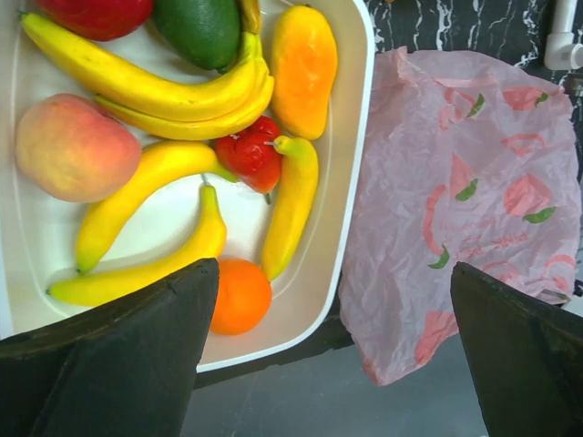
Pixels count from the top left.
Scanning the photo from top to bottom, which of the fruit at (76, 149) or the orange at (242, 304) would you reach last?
the orange

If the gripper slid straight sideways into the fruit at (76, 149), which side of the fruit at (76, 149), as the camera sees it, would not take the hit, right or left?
left

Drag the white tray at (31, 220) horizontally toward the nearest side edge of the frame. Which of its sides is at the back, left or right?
right

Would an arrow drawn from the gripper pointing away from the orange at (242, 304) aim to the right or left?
right

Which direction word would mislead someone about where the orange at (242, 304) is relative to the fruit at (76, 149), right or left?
left

